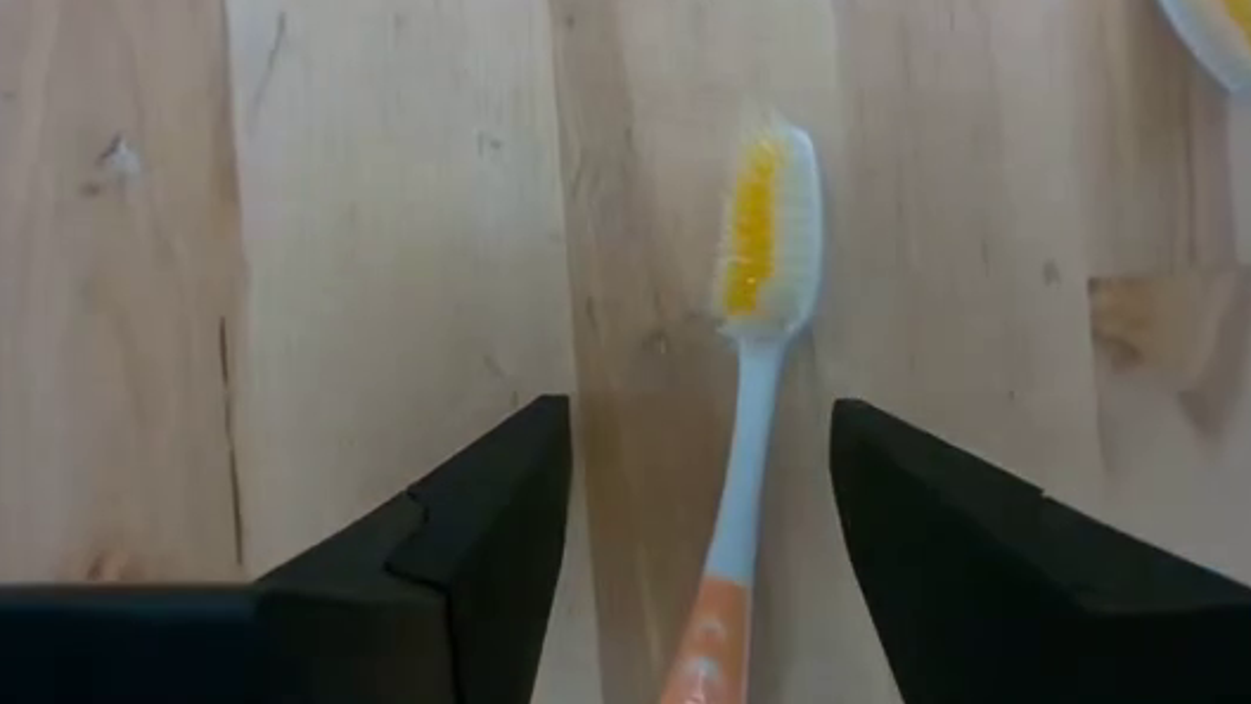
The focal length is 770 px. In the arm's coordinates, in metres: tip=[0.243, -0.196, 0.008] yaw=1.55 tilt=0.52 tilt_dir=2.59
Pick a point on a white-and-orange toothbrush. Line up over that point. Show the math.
White-and-orange toothbrush: pixel (747, 373)
Where the gripper would land: (687, 424)
Error right in the image ≈ 0.010 m
Error up in the image ≈ 0.008 m
Image right, in the arm's axes = (cos(yaw), sin(yaw)) = (cos(1.55), sin(1.55)) = (0.021, 1.000)
Image up, in the arm's axes = (-sin(yaw), cos(yaw)) = (-1.000, 0.021)
Move = error right × image right + error up × image up = 0.010 × (0.021, 1.000) + 0.008 × (-1.000, 0.021) = (-0.008, 0.010) m
New position = tip + move = (0.243, -0.196) + (-0.008, 0.010) = (0.235, -0.186) m
Distance to move = √((-0.008)² + 0.010²) = 0.013 m
Lined up before moving (within 0.02 m)? 0.013 < 0.02, so yes
